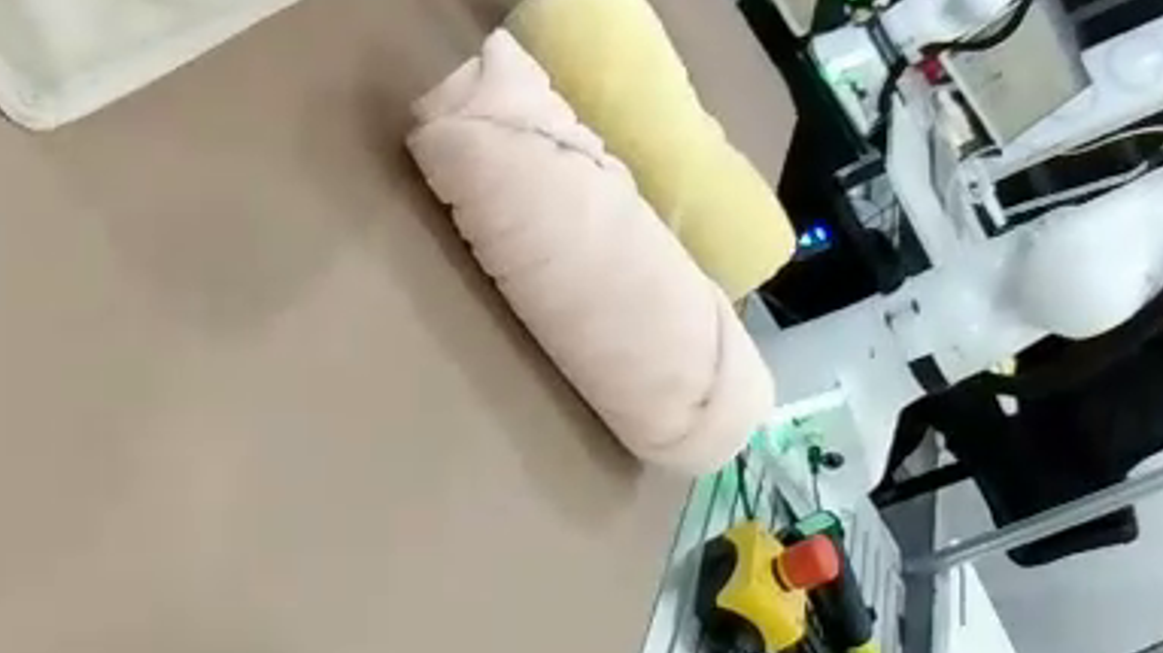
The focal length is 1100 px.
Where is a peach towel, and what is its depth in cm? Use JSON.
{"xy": [645, 335], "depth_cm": 46.8}
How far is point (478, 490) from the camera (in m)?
0.427
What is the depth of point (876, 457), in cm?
106.0
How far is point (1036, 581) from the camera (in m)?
2.946
